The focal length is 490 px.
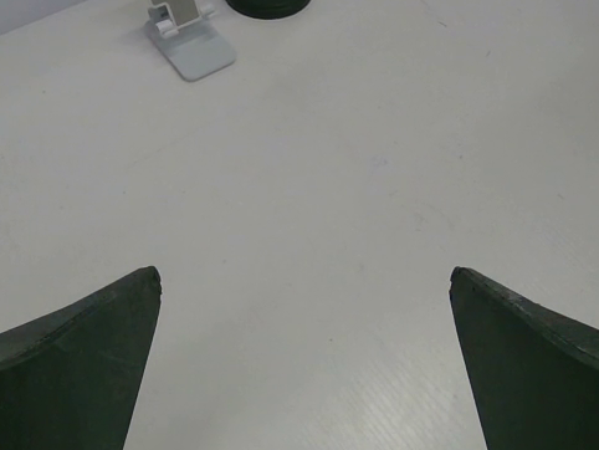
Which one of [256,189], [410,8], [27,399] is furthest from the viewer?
[410,8]

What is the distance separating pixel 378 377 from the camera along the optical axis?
0.376 metres

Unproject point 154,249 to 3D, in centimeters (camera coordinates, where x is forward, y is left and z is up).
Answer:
(42.8, 12.6, -2.1)

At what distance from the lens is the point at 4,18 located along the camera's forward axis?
0.553 metres

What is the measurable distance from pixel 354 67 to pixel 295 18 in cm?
10.7

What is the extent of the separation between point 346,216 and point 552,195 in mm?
202

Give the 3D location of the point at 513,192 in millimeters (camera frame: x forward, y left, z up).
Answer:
(462, -206, 32)

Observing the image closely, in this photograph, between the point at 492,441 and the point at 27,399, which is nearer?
the point at 27,399

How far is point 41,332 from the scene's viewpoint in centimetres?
9.5

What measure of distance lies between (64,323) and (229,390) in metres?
0.291

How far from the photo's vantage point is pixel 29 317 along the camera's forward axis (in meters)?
0.397

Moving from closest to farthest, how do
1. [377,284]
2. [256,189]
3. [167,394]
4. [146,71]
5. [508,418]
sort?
1. [508,418]
2. [167,394]
3. [377,284]
4. [256,189]
5. [146,71]

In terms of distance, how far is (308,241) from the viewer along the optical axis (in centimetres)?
43.4

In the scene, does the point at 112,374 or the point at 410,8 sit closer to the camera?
the point at 112,374

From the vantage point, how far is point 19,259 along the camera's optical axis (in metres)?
0.422

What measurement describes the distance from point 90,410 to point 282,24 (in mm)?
547

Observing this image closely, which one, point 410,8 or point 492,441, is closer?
point 492,441

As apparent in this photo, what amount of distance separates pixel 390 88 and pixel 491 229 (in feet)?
0.623

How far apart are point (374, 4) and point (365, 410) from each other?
0.475m

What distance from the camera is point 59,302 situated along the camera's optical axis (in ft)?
1.324

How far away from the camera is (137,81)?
0.528 m

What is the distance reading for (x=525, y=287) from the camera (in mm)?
414

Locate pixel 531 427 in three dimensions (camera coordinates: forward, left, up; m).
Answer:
(0.094, -0.046, -0.040)
